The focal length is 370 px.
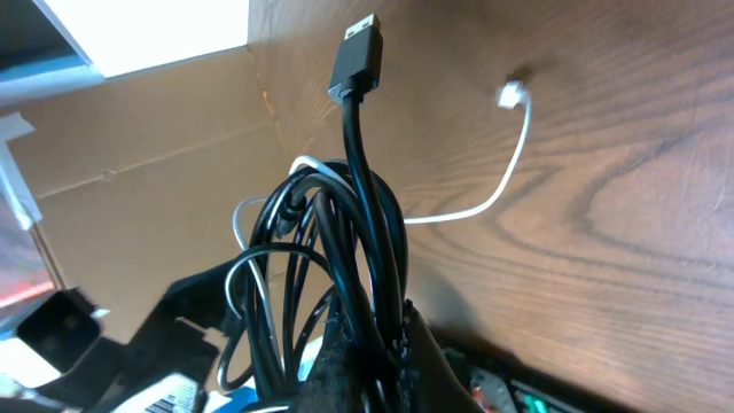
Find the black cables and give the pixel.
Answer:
(369,291)

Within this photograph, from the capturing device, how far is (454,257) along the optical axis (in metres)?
0.440

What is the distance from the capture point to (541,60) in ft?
0.790

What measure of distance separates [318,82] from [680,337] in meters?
0.549

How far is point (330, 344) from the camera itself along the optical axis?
82 millimetres

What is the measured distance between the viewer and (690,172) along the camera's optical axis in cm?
19.0

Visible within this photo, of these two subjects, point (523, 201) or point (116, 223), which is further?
point (116, 223)

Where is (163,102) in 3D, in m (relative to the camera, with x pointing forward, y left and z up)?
(0.911, 0.493, 0.251)

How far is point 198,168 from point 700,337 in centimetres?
95.0

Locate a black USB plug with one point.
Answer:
[357, 55]

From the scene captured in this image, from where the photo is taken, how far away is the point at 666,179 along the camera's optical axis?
0.201 metres

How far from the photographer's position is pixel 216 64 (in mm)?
962

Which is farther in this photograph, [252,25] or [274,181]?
[274,181]

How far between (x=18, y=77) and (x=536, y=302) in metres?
1.098

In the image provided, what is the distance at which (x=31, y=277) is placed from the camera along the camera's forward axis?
0.795 metres

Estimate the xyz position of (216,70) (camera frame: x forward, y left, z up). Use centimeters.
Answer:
(96.1, 38.2, 34.8)

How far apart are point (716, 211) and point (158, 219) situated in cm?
96.8

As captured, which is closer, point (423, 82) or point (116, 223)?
point (423, 82)

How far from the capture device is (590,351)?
30.2cm
